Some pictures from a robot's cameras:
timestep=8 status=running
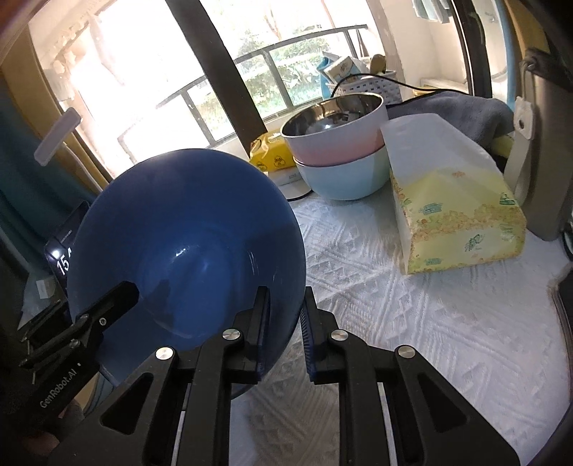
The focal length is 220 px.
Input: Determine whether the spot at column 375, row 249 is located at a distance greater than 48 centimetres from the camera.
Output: No
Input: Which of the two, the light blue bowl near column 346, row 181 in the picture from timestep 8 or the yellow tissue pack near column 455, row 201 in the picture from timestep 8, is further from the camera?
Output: The light blue bowl, I'd say.
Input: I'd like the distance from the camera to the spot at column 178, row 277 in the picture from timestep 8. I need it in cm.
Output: Roughly 17.1 centimetres from the viewpoint.
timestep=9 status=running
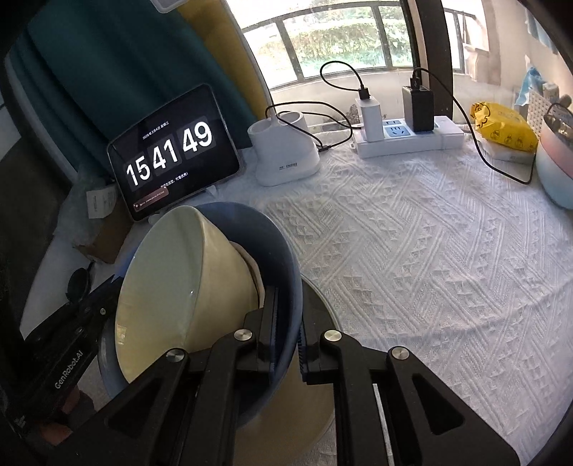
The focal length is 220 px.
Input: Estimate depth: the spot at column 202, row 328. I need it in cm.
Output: Looks like 8.0 centimetres.
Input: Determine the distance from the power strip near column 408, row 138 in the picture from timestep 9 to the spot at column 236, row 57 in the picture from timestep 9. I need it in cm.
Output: About 28.6 centimetres, straight-line.
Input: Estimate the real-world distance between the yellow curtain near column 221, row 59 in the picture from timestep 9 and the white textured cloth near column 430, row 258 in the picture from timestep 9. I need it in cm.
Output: That's roughly 38.4 centimetres.
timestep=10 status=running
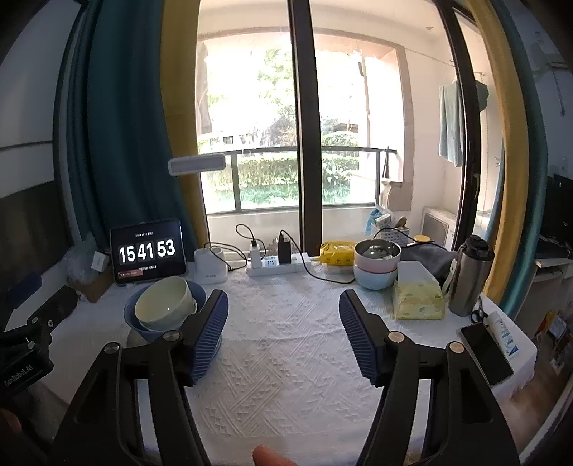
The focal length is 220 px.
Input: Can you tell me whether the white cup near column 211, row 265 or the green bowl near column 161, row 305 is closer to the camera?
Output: I'd say the green bowl.
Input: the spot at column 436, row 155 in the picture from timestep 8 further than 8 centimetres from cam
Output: Yes
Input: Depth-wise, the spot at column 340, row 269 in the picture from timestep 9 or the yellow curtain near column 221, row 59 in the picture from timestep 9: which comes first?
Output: That's the spot at column 340, row 269 in the picture from timestep 9.
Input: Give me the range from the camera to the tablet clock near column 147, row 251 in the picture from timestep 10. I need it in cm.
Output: 57.6 centimetres from the camera.
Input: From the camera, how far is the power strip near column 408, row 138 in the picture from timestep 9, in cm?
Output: 26.1 centimetres, roughly.
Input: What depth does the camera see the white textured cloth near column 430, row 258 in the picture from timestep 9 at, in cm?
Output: I'd estimate 17.8 centimetres.
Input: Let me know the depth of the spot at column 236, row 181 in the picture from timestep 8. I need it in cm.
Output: Looks like 14.4 centimetres.
